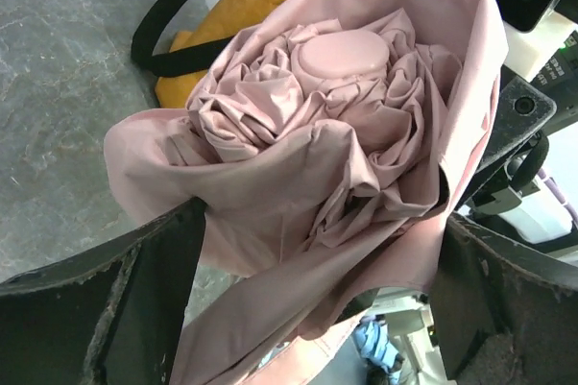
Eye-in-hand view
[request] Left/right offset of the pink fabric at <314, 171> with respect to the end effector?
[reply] 0.2 centimeters right
